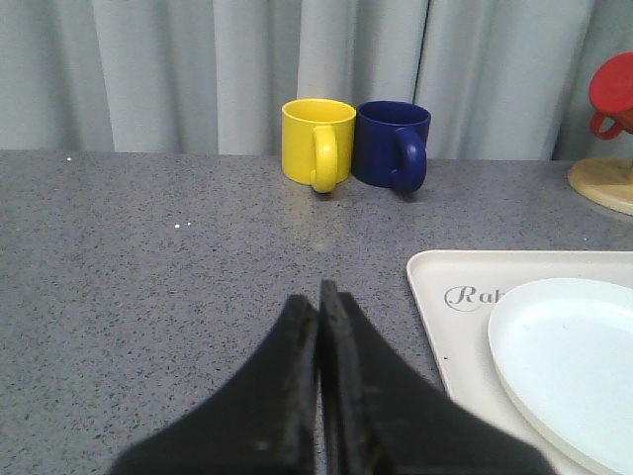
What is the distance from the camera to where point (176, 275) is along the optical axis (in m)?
0.426

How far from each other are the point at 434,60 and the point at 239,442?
601 millimetres

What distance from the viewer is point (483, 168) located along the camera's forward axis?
0.654 meters

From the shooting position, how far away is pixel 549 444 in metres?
0.297

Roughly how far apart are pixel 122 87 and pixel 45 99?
0.352 feet

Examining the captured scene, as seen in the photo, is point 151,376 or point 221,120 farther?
point 221,120

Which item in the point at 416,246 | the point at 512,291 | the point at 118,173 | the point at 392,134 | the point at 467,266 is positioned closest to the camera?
the point at 512,291

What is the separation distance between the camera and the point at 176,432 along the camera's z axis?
6.3 centimetres

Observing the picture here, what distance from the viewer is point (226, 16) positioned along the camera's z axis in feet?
1.864

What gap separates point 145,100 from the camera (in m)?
0.624

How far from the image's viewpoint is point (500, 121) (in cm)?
65.4

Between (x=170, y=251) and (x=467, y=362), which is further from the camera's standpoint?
(x=170, y=251)

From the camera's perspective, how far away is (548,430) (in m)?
0.294

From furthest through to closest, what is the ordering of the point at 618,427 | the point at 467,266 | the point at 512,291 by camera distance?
the point at 467,266, the point at 512,291, the point at 618,427

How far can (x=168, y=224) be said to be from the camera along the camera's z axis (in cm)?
50.0

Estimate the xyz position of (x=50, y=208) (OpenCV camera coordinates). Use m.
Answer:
(-0.283, -0.008, 0.519)

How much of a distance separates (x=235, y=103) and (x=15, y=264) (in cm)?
31.5

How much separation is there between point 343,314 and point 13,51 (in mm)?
649

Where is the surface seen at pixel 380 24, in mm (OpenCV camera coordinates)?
(76, -232, 591)

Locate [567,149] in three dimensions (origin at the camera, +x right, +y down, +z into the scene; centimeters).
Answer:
(35.6, -9.3, 69.7)

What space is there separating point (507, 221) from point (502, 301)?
6.91 inches

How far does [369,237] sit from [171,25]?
0.363 meters

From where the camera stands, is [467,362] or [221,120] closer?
[467,362]
